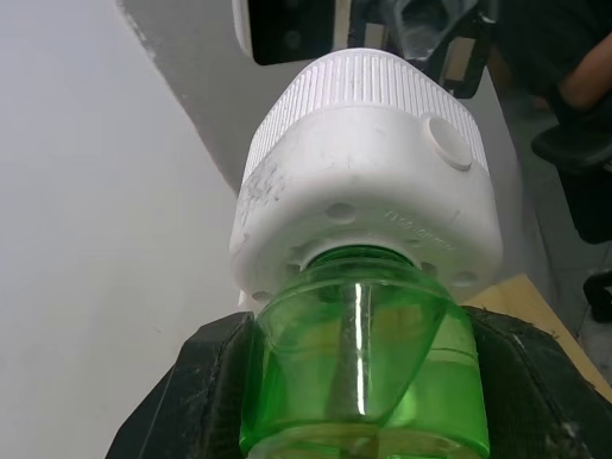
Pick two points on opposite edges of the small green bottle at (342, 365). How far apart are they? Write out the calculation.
True span ≈ 3.8 cm
Endpoints: (251, 365), (477, 365)
Apparent span = 477 - 251 = 226 px
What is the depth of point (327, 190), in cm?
8.0
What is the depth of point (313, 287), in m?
0.080
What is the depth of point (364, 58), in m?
0.100
